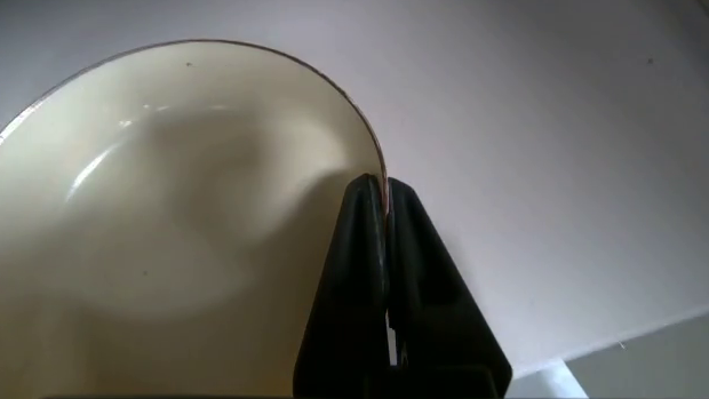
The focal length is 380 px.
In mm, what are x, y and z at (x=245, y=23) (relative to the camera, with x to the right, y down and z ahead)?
(-47, -75, 159)

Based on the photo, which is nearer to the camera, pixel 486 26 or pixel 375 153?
pixel 375 153

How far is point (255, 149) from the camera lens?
6.19 inches

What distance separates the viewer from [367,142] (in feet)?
0.406

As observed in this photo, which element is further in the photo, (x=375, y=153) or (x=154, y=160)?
(x=154, y=160)

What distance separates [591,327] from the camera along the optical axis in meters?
0.115

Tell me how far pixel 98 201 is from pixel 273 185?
7.1cm

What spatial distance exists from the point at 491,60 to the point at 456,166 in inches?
2.26

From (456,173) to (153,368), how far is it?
5.05 inches

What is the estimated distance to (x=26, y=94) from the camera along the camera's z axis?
16.0cm

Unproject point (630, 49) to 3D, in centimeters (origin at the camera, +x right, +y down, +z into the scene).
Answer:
(10.5, -5.7, 14.3)

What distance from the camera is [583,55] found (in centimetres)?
14.6

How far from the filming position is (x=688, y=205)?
0.425ft

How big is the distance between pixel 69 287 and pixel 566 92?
0.200 meters

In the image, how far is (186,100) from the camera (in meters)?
0.157

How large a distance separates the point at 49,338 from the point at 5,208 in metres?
0.049

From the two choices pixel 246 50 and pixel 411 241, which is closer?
pixel 411 241

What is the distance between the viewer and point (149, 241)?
0.150 m

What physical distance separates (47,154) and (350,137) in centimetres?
11.5

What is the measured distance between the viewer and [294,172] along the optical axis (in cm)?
15.4

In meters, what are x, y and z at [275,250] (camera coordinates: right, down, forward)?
(-0.032, 0.020, 0.148)
